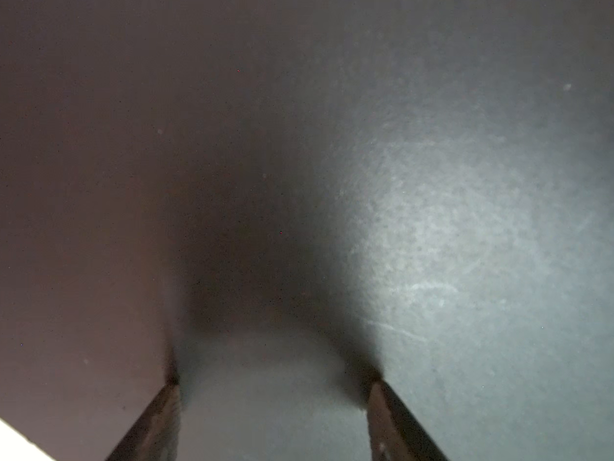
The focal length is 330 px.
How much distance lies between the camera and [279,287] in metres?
0.082

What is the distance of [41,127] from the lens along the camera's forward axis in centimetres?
6.0

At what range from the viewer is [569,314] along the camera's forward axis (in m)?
0.095

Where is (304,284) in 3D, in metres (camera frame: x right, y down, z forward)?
(-0.001, 0.012, 0.083)

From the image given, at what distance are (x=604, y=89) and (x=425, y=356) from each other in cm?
6.8

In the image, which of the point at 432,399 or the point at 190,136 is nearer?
the point at 190,136

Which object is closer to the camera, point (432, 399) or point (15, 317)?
point (15, 317)

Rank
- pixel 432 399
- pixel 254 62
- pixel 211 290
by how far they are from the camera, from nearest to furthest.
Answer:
pixel 254 62 → pixel 211 290 → pixel 432 399

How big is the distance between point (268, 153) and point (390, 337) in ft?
0.187

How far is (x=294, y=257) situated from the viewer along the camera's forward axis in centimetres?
7.9

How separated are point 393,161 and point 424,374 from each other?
61 mm

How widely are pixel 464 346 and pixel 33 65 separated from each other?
0.118 m

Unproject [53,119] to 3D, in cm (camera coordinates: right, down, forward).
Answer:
(-5.1, -2.1, 6.0)

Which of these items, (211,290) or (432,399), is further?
(432,399)

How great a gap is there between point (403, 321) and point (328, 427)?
0.139 feet

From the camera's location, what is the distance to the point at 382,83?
0.212 feet

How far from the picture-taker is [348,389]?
10.0 cm

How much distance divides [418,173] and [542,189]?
2.7 centimetres

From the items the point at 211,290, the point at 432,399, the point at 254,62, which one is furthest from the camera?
the point at 432,399

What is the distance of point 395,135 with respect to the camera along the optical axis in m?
0.069

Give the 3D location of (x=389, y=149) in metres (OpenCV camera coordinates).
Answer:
(0.017, -0.016, 0.071)

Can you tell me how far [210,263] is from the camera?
7.7 centimetres

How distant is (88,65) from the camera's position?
57 mm
